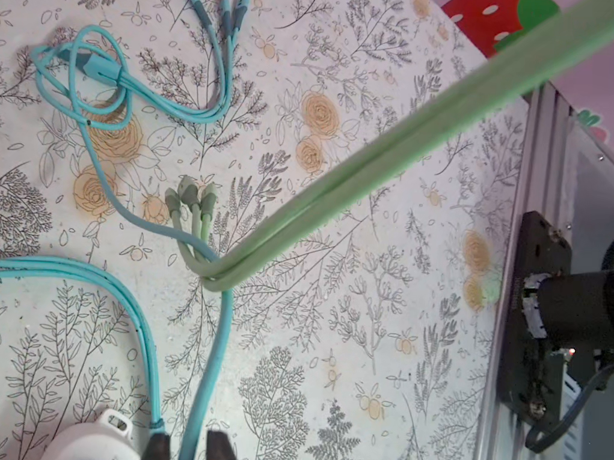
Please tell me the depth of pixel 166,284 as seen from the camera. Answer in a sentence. Pixel 166,284 is at a depth of 238 millimeters.
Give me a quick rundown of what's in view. Blue and green cables lie across a white surface printed with dark plant sketches and tan roses. A green cable runs up toward the top right, and a round white object sits at the bottom left. On the right there's a metal edge with a black fixture and a black cable plugged in or attached.
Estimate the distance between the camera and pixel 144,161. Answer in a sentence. The camera's distance to pixel 144,161 comes out to 245 millimeters.
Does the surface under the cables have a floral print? Yes, flowers and leafy sprigs.
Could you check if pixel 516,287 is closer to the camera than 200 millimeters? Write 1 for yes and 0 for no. 0
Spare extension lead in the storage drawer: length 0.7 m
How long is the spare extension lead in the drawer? 0.7 m
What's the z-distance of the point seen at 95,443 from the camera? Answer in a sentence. The camera sees the point seen at 95,443 at a depth of 172 millimeters.
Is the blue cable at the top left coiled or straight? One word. Coiled
